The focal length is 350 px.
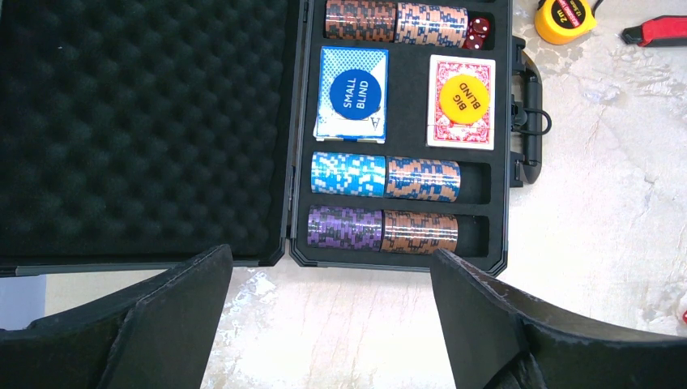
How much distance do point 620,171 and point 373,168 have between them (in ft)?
1.00

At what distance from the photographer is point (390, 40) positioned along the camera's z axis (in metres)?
0.34

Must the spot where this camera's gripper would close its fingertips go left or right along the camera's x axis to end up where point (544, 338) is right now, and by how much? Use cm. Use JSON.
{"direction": "right", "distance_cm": 4.4}

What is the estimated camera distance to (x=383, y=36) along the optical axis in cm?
34.1

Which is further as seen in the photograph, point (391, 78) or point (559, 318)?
point (391, 78)

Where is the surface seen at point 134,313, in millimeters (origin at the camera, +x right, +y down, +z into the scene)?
(-49, 27, 80)

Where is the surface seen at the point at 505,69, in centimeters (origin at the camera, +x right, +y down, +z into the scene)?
(16.0, -12.8, 35.1)

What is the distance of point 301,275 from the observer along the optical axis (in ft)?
1.24

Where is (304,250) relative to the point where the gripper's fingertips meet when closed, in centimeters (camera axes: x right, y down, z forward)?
(-3.3, 2.6, 17.9)

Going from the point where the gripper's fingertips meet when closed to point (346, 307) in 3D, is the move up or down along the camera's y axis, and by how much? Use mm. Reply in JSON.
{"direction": "down", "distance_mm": 96}

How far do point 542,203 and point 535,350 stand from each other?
14.84 inches

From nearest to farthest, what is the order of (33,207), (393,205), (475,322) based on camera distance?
(475,322), (33,207), (393,205)

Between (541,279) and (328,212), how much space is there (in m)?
0.26

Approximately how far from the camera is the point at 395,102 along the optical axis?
34.2 cm

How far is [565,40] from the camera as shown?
40.1 cm

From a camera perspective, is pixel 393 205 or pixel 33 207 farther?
pixel 393 205

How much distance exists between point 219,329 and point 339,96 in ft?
0.89

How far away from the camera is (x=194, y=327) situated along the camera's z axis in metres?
0.11

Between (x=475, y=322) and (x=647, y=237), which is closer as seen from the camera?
(x=475, y=322)

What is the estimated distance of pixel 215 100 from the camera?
0.30 m

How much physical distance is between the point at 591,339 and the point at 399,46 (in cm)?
33.6

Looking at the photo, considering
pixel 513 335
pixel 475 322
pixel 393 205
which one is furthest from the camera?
pixel 393 205

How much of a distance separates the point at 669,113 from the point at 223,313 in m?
0.56

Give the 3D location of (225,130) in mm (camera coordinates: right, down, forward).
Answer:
(-107, -57, 306)

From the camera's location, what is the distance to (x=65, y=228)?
218 mm

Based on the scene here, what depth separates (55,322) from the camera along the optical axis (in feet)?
0.24

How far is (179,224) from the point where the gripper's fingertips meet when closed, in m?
0.18
